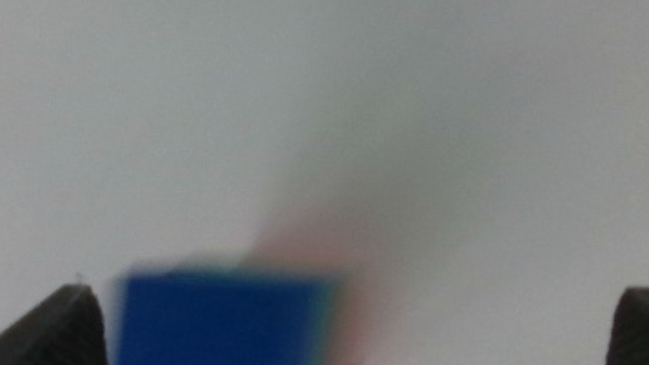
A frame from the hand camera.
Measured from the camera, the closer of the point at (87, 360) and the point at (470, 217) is the point at (87, 360).
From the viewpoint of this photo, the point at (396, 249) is 370mm away.
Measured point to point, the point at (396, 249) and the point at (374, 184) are 32mm apart.
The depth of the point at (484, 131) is 375mm.
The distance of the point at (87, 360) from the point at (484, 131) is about 286mm.
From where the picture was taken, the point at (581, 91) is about 376mm away.
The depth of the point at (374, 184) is 380mm.
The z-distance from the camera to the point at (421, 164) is 376mm.
